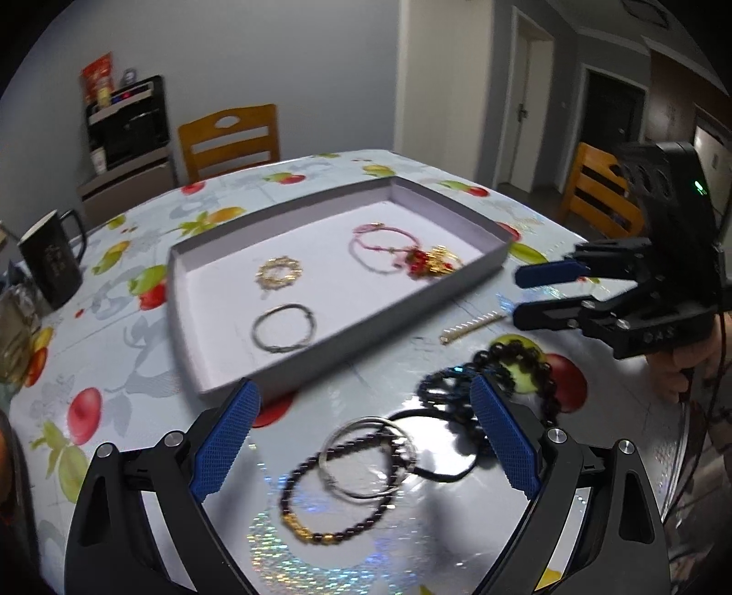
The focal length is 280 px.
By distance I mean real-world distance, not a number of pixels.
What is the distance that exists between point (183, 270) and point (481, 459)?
0.30 metres

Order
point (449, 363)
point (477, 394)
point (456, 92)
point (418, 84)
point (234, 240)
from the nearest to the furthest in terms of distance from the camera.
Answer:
point (477, 394) → point (449, 363) → point (234, 240) → point (418, 84) → point (456, 92)

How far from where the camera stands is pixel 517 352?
0.18 m

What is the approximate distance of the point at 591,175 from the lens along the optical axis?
841 millimetres

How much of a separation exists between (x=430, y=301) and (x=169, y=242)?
1.110 ft

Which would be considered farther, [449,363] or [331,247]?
[331,247]

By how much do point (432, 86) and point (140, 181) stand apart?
1.83 metres

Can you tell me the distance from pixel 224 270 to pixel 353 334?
16.9 cm

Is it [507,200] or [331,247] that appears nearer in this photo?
[331,247]

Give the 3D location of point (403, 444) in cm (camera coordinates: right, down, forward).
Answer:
(2.0, 7.8, 14.1)

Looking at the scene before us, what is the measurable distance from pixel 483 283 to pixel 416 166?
396 mm

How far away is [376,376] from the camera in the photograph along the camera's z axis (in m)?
0.18

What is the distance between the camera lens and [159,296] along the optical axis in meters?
0.23

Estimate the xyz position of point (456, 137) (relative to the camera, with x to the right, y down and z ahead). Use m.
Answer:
(0.750, -1.386, 1.977)

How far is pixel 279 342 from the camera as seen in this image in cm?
19.2

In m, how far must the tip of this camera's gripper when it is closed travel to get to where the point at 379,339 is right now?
0.06

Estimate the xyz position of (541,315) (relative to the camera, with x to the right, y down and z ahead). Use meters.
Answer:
(0.103, 0.007, 0.143)

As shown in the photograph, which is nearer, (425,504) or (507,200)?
(425,504)

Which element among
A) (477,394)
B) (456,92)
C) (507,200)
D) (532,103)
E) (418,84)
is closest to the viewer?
(477,394)

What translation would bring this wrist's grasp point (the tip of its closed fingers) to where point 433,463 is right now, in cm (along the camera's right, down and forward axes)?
(3.6, 5.3, 0.3)

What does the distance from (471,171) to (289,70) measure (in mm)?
1677

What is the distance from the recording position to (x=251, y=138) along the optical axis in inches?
37.03

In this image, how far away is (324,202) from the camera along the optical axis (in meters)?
0.32

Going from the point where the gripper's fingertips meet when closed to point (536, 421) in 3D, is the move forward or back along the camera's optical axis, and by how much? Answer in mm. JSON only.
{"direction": "back", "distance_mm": 55}

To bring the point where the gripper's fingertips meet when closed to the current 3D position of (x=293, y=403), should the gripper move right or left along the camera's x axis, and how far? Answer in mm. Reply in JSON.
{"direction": "left", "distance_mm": 44}

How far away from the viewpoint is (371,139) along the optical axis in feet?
4.86

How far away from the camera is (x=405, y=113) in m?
1.51
